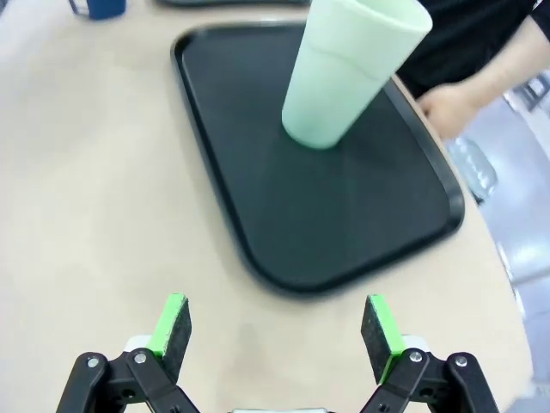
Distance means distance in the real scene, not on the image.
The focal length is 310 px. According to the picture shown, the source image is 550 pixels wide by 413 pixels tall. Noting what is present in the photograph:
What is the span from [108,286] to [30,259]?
0.080 m

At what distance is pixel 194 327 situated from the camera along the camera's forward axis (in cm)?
22.0

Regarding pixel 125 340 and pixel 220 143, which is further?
pixel 220 143

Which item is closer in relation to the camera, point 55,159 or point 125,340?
point 125,340

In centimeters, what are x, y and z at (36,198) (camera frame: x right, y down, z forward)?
(-21.7, -1.4, 22.1)

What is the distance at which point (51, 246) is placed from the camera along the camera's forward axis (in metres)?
0.212

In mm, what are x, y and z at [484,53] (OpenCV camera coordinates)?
(331, -253, 365)

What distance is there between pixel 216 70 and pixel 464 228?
0.331m

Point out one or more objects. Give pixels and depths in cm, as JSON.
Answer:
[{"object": "tall mint-green tumbler", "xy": [347, 74], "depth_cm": 21.1}]

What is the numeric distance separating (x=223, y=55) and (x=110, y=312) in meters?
0.294

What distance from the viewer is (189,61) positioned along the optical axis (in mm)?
311

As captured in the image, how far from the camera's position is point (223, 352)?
0.715ft

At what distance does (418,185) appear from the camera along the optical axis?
0.314 m

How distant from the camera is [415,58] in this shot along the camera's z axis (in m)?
0.439

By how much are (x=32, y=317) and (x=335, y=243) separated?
0.270m

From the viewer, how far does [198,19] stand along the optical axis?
0.351 m

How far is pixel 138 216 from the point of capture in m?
0.240

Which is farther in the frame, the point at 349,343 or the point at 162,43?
the point at 162,43
